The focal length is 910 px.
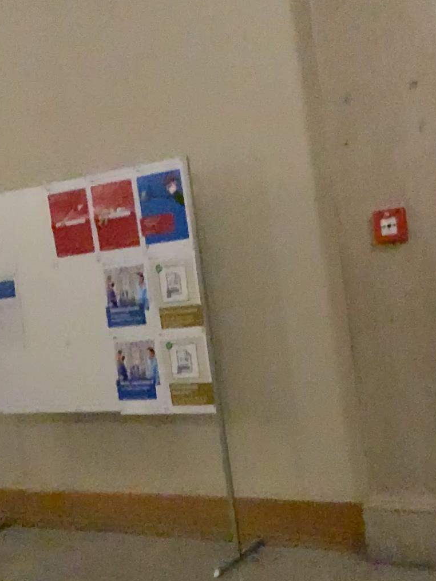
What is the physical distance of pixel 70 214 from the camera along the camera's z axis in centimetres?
464

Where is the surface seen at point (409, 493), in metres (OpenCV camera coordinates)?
(0.83, 0.88, 3.93)

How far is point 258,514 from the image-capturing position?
4.52m

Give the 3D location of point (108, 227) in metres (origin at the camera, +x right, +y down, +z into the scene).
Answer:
(-0.54, -0.31, 4.52)

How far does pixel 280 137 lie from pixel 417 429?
147cm

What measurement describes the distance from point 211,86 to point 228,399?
154cm

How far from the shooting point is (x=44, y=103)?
4.94 m

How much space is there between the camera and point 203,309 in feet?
14.5

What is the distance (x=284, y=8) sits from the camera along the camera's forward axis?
415 cm

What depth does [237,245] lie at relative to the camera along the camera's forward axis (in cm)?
444

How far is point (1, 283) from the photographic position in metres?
4.92

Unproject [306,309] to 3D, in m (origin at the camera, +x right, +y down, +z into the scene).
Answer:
(0.41, 0.09, 4.26)

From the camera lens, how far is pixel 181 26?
14.7ft

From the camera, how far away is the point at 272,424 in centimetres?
445
